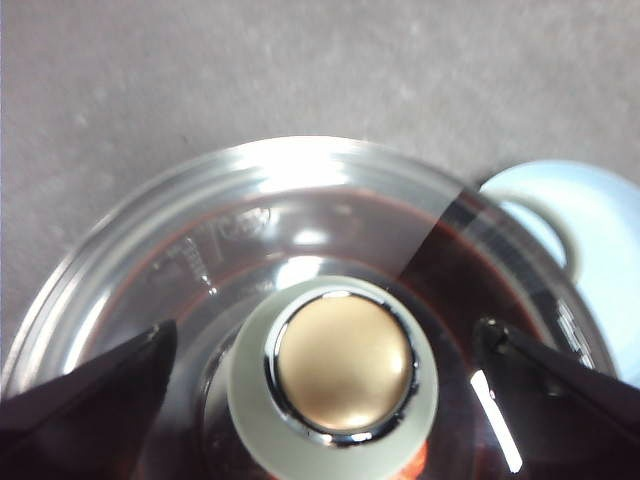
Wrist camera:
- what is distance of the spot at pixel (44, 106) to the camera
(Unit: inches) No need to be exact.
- 16in
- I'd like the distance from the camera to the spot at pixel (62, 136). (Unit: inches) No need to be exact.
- 15in
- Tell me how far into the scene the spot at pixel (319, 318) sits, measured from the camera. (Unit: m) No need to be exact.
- 0.14m
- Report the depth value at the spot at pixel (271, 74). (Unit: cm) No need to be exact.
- 43cm
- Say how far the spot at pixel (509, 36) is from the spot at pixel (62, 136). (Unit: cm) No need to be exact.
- 44cm
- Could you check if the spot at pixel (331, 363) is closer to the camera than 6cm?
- no
